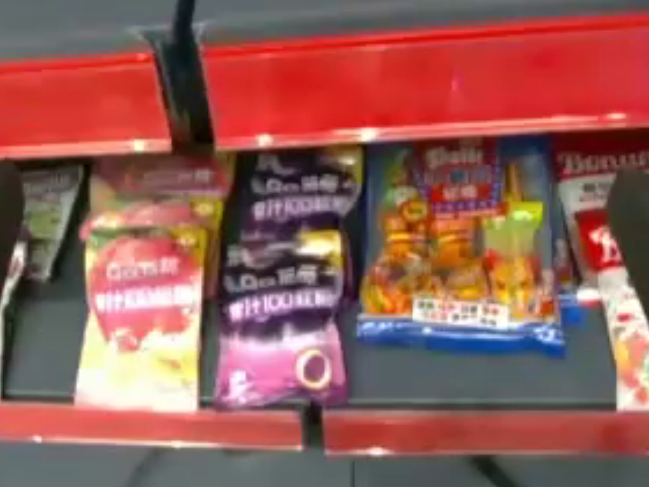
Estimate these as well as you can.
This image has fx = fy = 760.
**Please tell me whether pixel (504, 223) or pixel (506, 469) is farther from the camera.**
Pixel (506, 469)

**From the camera, how far is pixel (279, 209)? No need to be exact.**
~703 mm

**Looking at this photo, what's the depth of pixel (249, 263)? No need to be exact.**
~682 mm

